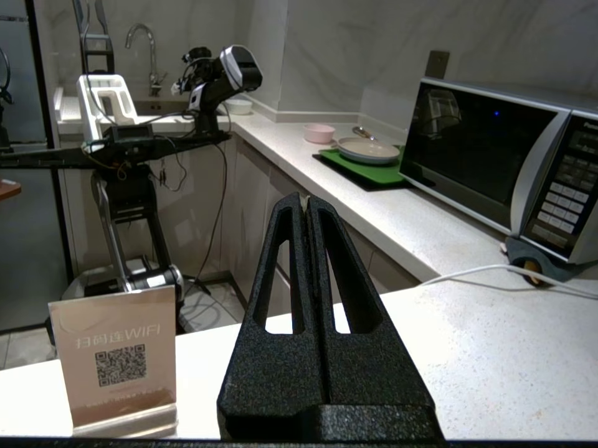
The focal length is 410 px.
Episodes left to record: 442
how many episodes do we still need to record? There are 442 episodes left to record.
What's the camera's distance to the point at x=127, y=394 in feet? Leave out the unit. 1.3
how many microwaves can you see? There is one microwave.
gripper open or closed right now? Closed, fingers together
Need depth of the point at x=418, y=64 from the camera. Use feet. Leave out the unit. 4.9
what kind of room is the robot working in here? It looks like a kitchen with white countertops.
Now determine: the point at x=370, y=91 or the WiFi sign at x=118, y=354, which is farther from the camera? point at x=370, y=91
